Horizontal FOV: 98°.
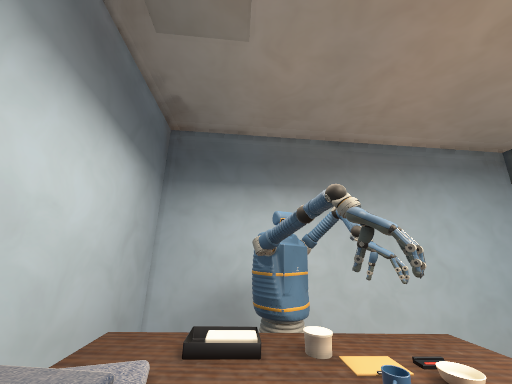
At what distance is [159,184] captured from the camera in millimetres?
2871

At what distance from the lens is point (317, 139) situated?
11.000 feet

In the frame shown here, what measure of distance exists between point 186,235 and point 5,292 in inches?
72.54

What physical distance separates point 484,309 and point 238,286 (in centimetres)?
320.3

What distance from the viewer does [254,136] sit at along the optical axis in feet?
10.811

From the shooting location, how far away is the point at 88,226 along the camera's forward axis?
5.092ft

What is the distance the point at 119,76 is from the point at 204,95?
865 mm

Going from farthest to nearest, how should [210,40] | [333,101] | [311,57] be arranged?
[333,101], [311,57], [210,40]

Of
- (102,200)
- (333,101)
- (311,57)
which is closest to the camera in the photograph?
(102,200)

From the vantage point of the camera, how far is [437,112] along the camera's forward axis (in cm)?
265.9

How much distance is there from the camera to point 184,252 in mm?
2779

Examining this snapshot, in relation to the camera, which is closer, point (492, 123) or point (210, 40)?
point (210, 40)

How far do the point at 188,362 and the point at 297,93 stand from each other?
2432mm

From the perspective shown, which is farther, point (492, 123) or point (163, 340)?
point (492, 123)

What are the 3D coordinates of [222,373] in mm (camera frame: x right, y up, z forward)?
(-119, -647, 795)

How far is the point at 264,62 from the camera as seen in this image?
6.705 ft

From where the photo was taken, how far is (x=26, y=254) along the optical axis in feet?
3.627

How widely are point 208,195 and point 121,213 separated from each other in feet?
3.838

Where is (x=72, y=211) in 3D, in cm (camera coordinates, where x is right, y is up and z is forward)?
(-114.9, -12.2, 139.6)

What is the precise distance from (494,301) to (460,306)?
0.500m

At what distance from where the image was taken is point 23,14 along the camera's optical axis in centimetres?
103.0

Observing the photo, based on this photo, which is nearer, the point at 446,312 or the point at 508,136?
the point at 446,312

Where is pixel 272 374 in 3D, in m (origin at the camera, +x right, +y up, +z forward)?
(0.059, -0.654, 0.799)
